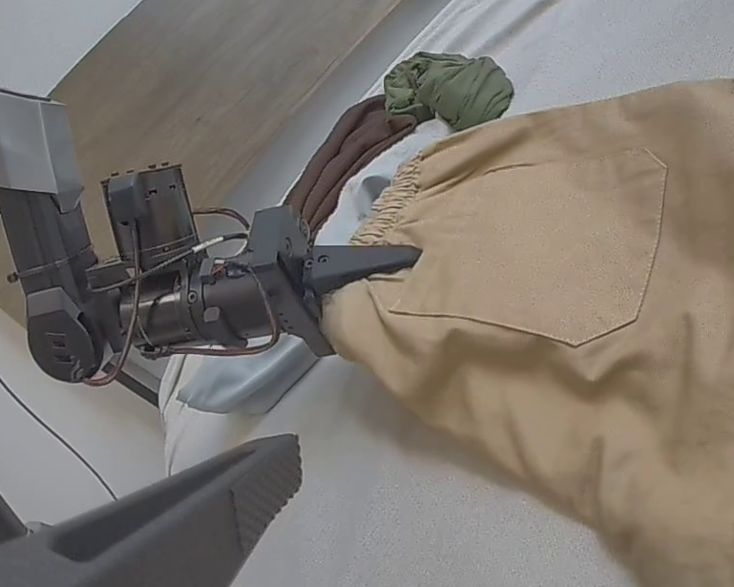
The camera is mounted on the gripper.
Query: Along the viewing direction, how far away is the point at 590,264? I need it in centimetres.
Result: That's 21.5 centimetres.
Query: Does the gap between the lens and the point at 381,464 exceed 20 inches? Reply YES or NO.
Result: NO.
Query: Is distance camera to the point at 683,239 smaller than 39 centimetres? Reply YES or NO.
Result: YES.
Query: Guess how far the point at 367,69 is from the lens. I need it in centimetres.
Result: I'd say 109.6 centimetres.
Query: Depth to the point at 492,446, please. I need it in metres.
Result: Roughly 0.223 metres.
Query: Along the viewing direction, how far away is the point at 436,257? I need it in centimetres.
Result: It's roughly 29.1 centimetres from the lens.
